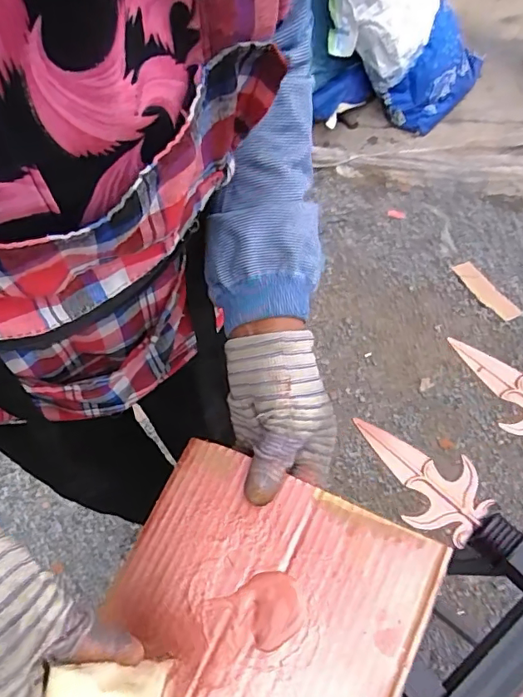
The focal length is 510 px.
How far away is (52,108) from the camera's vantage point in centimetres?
15.4

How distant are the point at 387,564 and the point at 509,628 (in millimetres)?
183

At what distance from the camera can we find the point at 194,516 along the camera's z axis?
331 millimetres

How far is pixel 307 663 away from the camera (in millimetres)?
284

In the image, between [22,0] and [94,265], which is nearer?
[22,0]

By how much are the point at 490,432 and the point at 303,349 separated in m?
1.030

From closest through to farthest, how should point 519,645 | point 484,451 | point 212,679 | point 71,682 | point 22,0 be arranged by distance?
point 22,0
point 71,682
point 212,679
point 519,645
point 484,451

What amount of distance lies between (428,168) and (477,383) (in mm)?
779

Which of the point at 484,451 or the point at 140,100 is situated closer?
the point at 140,100

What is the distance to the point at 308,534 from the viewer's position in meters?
0.318

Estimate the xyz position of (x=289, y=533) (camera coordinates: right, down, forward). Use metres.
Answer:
(0.016, 0.119, 0.320)

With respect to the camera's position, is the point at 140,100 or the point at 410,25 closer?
the point at 140,100

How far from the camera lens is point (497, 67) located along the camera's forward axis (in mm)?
1809

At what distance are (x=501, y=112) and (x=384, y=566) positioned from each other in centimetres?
183.1

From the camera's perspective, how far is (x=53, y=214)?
0.596 ft

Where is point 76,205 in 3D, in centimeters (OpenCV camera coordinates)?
(-6.9, -5.2, 18.6)

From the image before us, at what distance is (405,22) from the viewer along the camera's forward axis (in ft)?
5.670

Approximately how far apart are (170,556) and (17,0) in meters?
0.295

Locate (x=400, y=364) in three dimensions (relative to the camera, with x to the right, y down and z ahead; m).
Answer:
(0.332, 0.047, 1.301)

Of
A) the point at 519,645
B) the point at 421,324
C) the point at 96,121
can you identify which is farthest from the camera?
the point at 421,324

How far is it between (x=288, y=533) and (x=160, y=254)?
0.621ft

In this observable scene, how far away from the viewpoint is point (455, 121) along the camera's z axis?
1.799 m

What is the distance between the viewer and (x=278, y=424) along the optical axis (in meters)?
0.318
